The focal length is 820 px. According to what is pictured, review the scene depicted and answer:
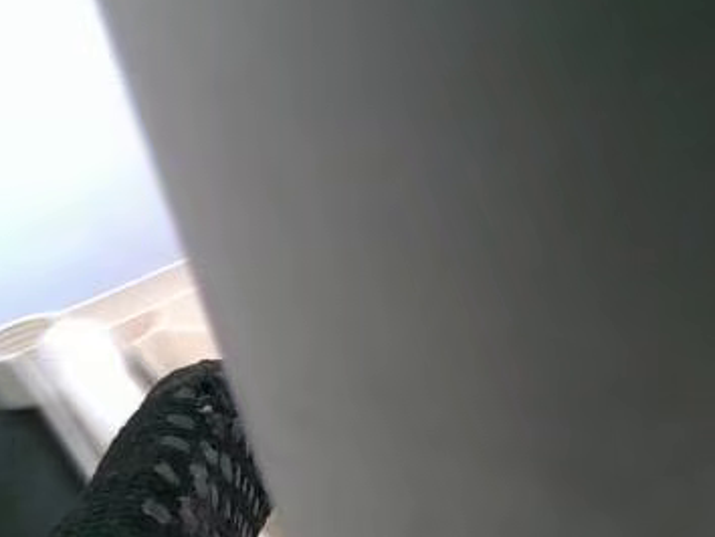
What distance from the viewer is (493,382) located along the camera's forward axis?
0.165 ft

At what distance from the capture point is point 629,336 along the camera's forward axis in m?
0.047

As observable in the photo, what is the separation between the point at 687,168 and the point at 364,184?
0.059ft

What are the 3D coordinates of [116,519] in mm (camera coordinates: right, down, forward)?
(-19, 20, 63)

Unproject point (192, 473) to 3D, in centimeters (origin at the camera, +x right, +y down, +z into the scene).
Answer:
(-1.4, 1.8, 7.0)

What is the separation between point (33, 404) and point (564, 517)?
41.5 centimetres

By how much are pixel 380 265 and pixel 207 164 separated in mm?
14

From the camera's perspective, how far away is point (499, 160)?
4.5cm

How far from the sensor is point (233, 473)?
74mm

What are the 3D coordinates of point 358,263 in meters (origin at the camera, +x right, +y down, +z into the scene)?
(0.000, 0.000, 0.051)

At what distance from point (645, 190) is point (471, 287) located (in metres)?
0.011

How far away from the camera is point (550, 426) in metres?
0.050

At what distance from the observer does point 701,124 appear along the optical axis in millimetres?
42

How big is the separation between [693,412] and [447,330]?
16mm

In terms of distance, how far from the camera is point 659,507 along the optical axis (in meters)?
0.051

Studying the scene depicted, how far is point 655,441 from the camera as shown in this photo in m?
0.049

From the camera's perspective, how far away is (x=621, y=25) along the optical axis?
0.041 metres
